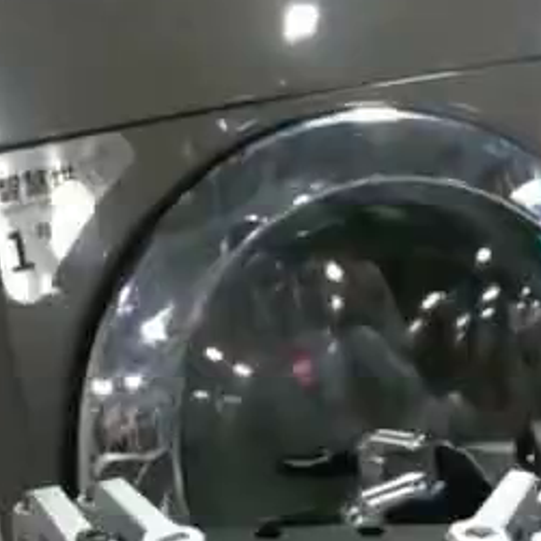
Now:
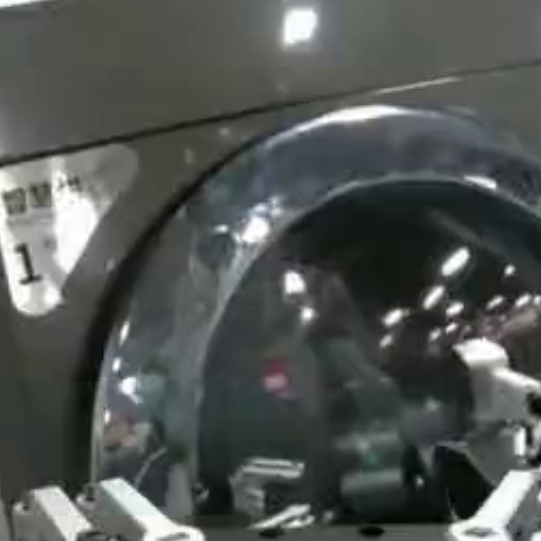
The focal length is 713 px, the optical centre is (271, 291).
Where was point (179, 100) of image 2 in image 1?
[177, 90]
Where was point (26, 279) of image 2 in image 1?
[19, 266]
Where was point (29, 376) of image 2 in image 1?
[21, 364]
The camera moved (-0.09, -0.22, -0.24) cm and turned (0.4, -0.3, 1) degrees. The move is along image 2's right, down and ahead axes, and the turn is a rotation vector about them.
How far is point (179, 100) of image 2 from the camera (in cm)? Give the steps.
In image 1: (177, 90)
Lens distortion: small
With the camera's turn undone = (177, 90) rotated by (-0.4, 0.3, -1) degrees = (178, 97)
Parallax in y = 97 - 100 = -3 px, too small to triangulate
Depth ~ 59.7 cm
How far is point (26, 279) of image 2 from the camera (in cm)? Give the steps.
In image 1: (19, 266)
Lens distortion: small
With the camera's turn undone = (19, 266) rotated by (-0.4, 0.3, -1) degrees = (23, 275)
Parallax in y = 275 - 279 = -4 px, too small to triangulate
Depth ~ 56.2 cm
